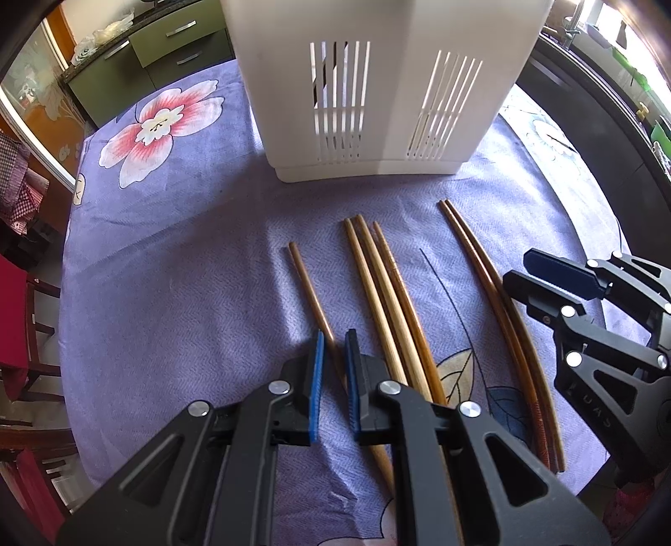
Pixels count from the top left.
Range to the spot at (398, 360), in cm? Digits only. 12.2
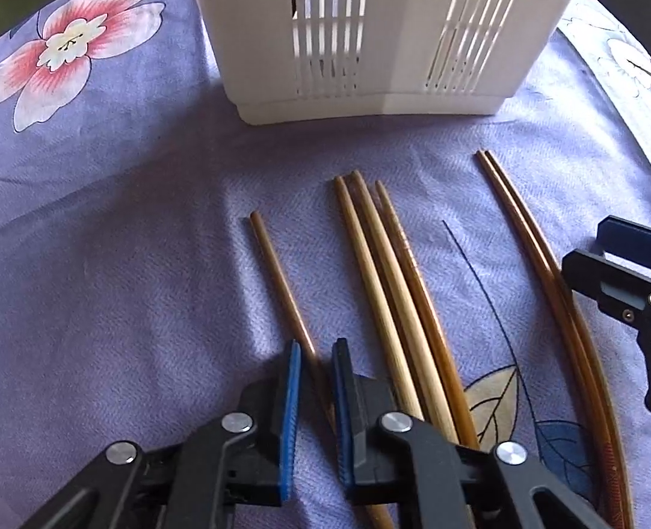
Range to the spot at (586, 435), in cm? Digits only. 11.7
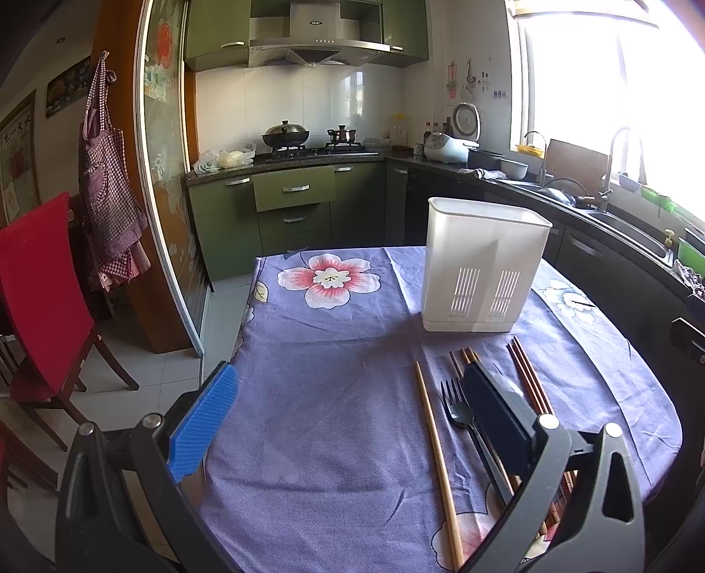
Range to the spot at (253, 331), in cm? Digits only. 33.6
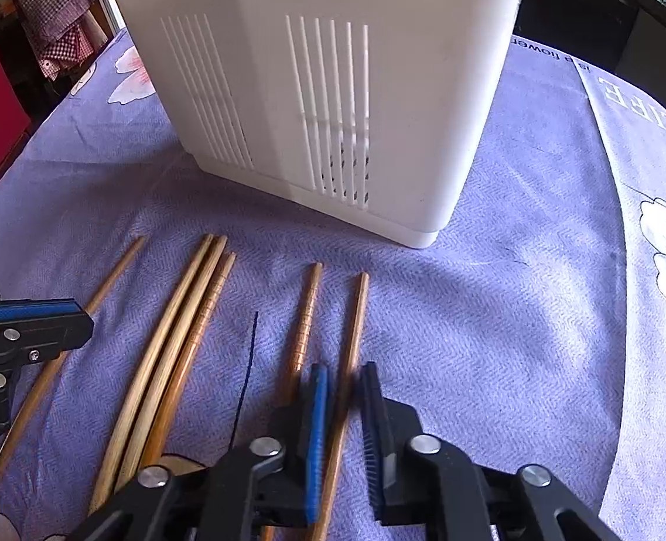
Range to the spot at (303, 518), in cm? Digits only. 6.3
